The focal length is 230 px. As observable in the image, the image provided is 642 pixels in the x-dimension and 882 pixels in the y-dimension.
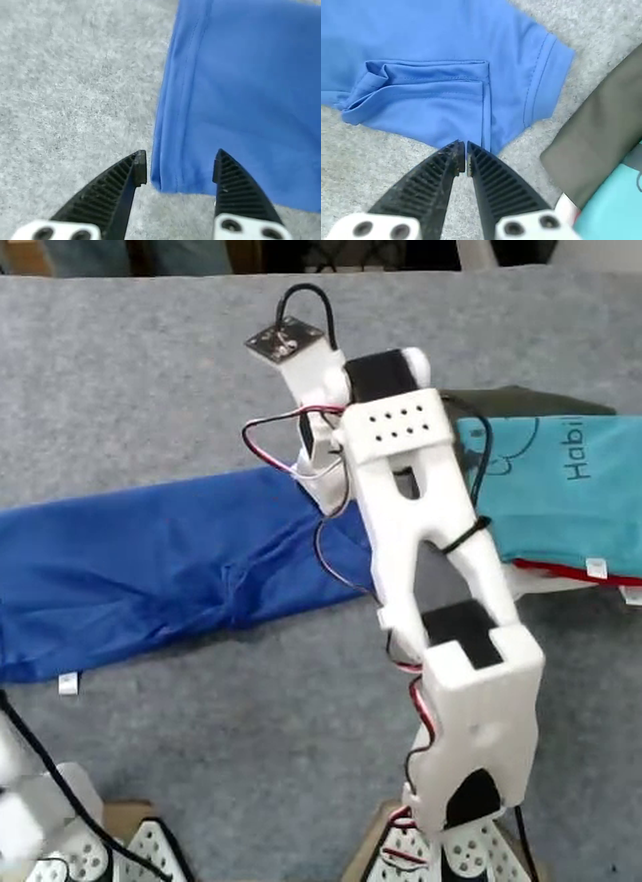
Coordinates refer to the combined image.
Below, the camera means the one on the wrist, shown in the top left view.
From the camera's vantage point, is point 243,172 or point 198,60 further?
point 198,60

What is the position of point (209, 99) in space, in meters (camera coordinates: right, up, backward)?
(0.041, 0.014, -0.174)

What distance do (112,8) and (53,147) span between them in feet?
0.386

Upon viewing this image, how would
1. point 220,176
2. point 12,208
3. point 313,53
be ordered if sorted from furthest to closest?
1. point 12,208
2. point 313,53
3. point 220,176

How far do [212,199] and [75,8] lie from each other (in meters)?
0.185

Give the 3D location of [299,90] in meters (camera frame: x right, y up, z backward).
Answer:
(0.107, 0.021, -0.170)

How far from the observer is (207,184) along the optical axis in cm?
18.9

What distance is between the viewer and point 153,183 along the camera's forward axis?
0.625 feet

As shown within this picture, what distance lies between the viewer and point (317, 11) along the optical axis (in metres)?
0.157

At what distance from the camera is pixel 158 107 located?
0.177 m

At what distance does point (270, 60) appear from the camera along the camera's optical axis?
16.6 cm

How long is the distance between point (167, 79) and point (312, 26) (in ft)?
0.352

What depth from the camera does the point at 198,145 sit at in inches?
7.21

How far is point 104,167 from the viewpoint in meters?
0.191

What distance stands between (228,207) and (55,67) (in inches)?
6.04

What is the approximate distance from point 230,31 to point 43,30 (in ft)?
0.442

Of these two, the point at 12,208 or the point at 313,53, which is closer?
the point at 313,53

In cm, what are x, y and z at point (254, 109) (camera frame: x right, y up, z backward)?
(7.6, 0.7, -17.5)

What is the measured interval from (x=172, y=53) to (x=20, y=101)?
0.124m

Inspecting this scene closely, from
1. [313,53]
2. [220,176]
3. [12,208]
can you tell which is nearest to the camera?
[220,176]

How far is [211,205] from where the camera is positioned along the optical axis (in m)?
0.196

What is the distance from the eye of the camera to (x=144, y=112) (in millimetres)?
178
